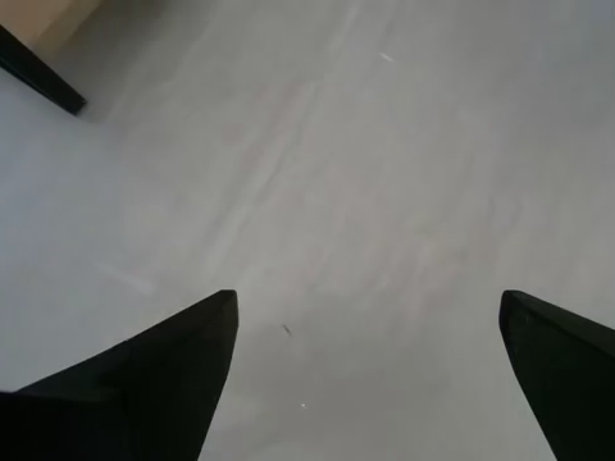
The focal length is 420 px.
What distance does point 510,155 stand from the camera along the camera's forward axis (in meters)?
0.219

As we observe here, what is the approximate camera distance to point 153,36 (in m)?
0.238

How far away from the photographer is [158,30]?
23.9 centimetres

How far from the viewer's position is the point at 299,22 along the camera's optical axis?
239mm

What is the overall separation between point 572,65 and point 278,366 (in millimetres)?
233

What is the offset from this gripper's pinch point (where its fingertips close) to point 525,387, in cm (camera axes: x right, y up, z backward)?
(3.4, -1.5, 1.8)

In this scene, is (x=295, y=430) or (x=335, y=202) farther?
(x=335, y=202)

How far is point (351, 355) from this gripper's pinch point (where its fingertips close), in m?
0.100

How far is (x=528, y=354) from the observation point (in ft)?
0.294

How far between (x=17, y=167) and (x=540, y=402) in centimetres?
25.4

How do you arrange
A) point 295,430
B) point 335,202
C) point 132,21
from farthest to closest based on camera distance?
point 132,21, point 335,202, point 295,430

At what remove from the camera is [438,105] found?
0.743 feet

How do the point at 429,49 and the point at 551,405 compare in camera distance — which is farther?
the point at 429,49

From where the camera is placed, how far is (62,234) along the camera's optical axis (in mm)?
215

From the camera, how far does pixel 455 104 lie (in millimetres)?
226

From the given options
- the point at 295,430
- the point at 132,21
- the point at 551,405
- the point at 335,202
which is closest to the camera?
the point at 551,405

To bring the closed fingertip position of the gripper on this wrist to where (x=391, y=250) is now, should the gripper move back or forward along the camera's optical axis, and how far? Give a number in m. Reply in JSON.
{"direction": "forward", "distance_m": 0.101}

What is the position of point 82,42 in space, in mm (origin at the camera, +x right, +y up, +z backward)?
(-126, 105, -238)

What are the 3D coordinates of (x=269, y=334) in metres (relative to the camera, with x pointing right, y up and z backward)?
(-0.018, -0.051, -0.202)

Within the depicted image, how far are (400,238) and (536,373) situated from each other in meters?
0.127

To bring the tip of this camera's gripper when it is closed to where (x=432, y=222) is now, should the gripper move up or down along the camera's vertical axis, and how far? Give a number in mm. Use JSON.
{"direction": "up", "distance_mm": 25}

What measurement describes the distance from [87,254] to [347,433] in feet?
0.509

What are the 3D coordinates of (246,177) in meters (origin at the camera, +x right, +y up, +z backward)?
(-0.032, 0.028, -0.220)

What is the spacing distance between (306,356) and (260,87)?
145 millimetres

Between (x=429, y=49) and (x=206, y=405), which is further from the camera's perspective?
(x=429, y=49)

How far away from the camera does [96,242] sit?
0.214 metres

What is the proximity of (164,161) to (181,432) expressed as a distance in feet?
0.563
